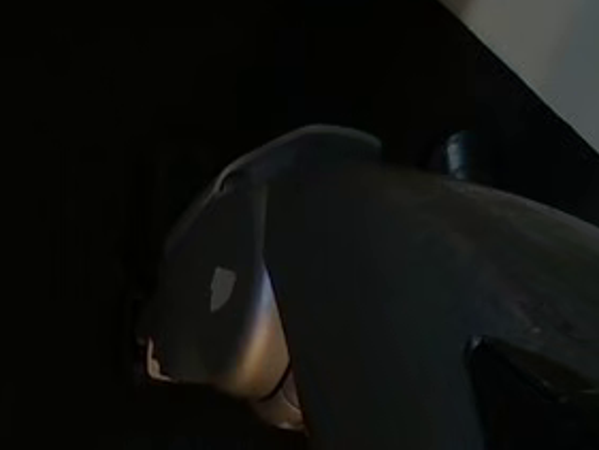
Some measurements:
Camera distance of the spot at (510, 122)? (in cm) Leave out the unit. 70.3
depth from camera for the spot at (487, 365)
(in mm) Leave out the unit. 112
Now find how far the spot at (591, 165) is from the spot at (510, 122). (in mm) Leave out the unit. 80
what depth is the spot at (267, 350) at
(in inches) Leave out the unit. 10.7
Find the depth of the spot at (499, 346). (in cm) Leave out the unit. 11.2
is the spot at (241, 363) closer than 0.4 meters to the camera Yes.
